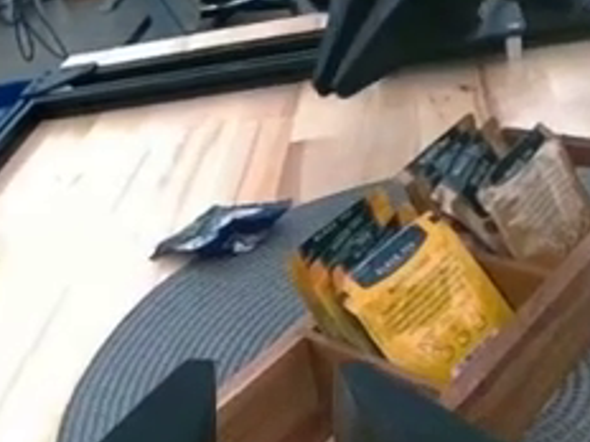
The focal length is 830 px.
Tell me how far into the scene the point at (550, 331) sits, measured from the camera. Tell me briefly.
Close to 0.325 metres.
Figure out the depth difference between the point at (240, 80) and the closer point at (344, 326)
Tell me briefly.
Depth difference is 0.403 metres.
Estimate the distance between the camera and the point at (370, 54). Tell me briefly.
Close to 0.428 metres.
please estimate depth for the point at (184, 267)
Tell me briefly.
It's roughly 0.479 metres from the lens.
So how far is the point at (316, 156) from the point at (184, 267)? Tell me briefly.
It comes to 0.147 metres.
distance from camera to the point at (316, 156)? Tell me briefly.
Approximately 0.580 metres.
